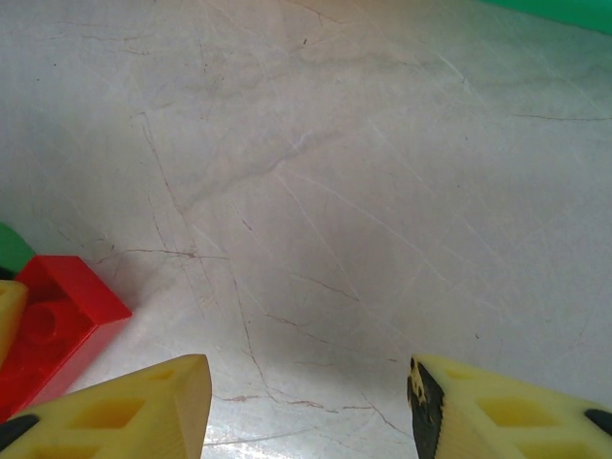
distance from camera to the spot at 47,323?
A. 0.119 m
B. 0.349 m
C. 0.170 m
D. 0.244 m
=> A.
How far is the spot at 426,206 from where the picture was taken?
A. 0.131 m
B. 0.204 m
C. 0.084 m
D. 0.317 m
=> A.
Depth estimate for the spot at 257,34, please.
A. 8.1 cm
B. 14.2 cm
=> B.
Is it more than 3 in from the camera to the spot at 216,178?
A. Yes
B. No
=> A.
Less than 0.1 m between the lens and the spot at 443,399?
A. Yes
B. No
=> A.
